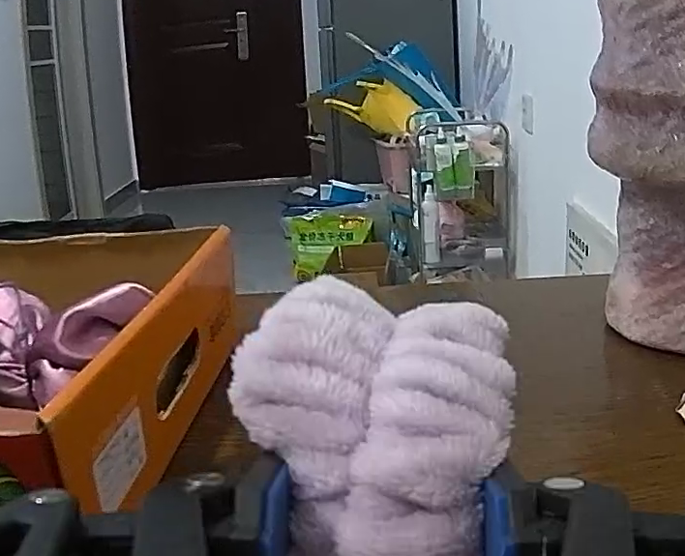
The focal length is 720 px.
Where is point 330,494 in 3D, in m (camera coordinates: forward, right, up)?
(0.120, -0.002, -0.037)

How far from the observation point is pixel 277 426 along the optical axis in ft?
0.415

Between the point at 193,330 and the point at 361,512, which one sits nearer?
the point at 361,512

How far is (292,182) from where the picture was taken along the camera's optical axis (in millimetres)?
4666

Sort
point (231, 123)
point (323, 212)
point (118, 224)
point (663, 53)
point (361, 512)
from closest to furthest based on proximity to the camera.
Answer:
point (361, 512), point (663, 53), point (118, 224), point (323, 212), point (231, 123)

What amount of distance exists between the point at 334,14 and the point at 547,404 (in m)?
2.684

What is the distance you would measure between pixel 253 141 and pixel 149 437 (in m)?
4.525

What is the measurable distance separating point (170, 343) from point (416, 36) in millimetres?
2711

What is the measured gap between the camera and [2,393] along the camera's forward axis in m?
0.337

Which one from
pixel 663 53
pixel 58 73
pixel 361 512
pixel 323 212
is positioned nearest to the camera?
pixel 361 512

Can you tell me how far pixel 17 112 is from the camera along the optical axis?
3093 millimetres

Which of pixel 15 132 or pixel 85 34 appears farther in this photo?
pixel 85 34

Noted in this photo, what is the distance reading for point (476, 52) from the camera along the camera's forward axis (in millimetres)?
2303

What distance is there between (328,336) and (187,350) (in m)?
0.204

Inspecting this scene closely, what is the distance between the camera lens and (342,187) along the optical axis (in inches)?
111.78

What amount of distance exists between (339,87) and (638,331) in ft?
8.161

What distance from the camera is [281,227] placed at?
370.7cm

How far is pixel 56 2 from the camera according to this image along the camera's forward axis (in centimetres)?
360.8

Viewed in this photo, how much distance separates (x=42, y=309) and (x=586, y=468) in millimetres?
277

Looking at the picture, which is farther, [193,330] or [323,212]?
[323,212]

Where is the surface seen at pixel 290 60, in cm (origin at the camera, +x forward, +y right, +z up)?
(448.5, -34.2, 139.5)

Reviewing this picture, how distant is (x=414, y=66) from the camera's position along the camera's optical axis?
2.463 meters

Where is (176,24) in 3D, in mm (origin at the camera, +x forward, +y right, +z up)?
(4416, -1095, 1645)
